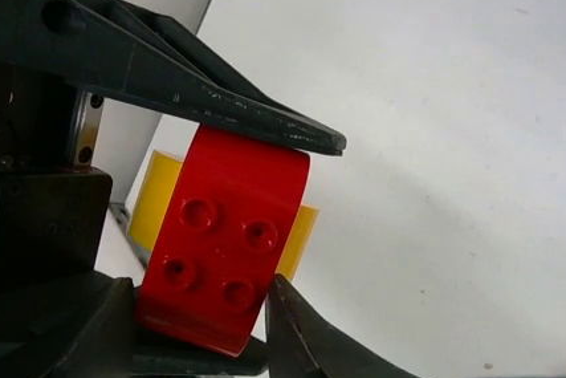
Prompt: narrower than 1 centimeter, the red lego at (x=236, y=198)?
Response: No.

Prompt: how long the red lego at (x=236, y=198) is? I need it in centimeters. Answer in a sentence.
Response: Measured along its longest side, the red lego at (x=236, y=198) is about 5.7 centimeters.

